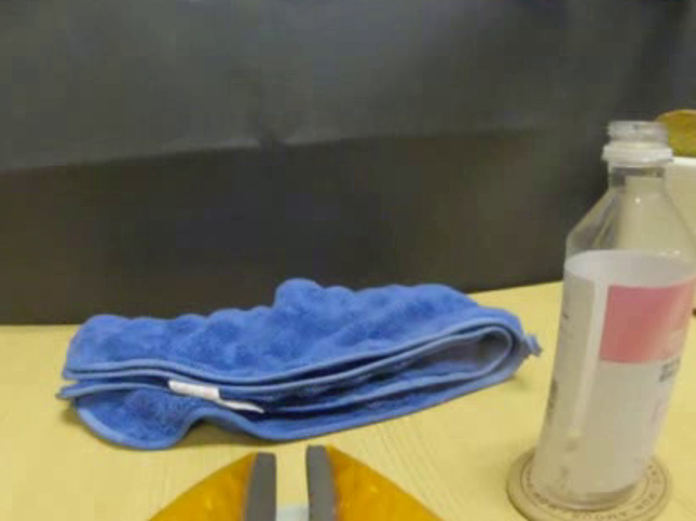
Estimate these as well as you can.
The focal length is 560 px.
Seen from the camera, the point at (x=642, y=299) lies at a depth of 19.6 cm.
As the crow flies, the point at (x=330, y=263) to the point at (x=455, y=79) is 24.6 cm.
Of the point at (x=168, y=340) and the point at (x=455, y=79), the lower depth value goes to the point at (x=168, y=340).
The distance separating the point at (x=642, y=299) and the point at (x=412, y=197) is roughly 36.1 cm.
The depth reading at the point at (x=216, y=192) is 49.9 cm.
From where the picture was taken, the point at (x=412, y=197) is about 54.1 cm away.
